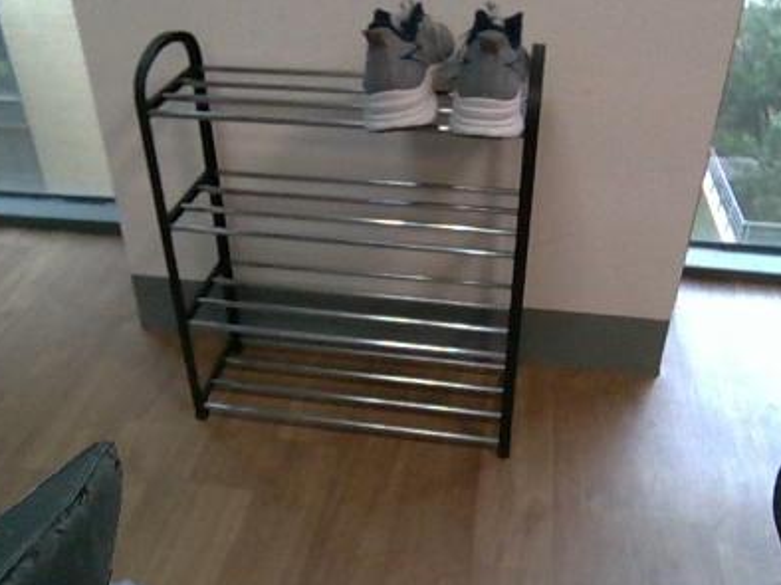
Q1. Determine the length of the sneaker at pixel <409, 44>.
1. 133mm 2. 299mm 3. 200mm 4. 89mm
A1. 1

